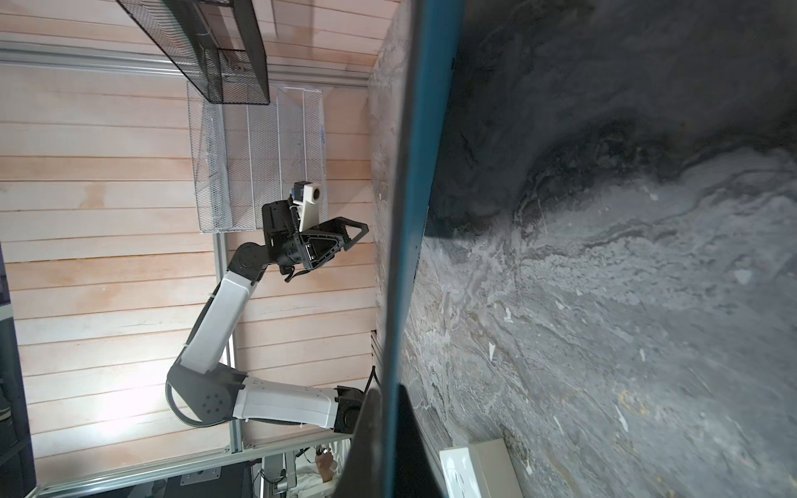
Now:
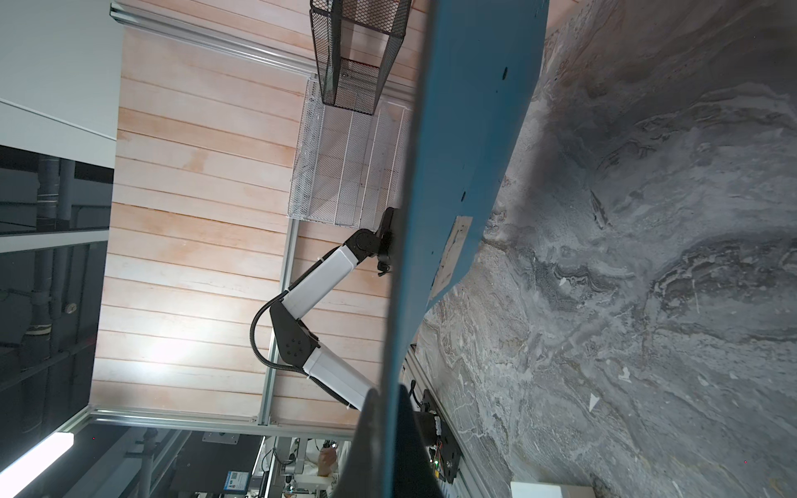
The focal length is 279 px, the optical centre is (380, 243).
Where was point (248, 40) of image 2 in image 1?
[116, 50]
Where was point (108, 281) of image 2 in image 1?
[24, 350]
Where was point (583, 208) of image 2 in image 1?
[457, 151]
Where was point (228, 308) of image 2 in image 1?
[171, 344]
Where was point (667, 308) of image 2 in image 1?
[525, 236]
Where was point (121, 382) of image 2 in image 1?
[70, 452]
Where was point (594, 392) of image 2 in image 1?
[491, 340]
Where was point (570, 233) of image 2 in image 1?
[452, 181]
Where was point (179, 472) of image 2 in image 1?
out of view
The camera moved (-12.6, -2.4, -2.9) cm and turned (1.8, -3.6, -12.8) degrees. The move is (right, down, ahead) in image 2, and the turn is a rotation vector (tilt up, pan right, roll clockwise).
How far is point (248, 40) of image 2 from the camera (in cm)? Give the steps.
Match in image 1: (116, 50)
Lens distortion: small, but non-square pixels can throw off triangulation
Depth: about 75.9 cm
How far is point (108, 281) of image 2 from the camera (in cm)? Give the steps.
Match in image 1: (24, 350)
Lens distortion: small
With the camera's turn undone = (24, 350) rotated by (-1.8, 3.6, 12.8) degrees = (50, 277)
Disparity in x = 50 - 108 = -58 px
Pixels from centre = 50 - 380 = -330 px
Depth = (focal length * move right - pixels from centre * move ahead) / disparity = (279 * (-12.6) - (-330) * (-2.9)) / (-58) = (-3515.4 - 957) / (-58) = -4472.4 / (-58) = 77.1 cm
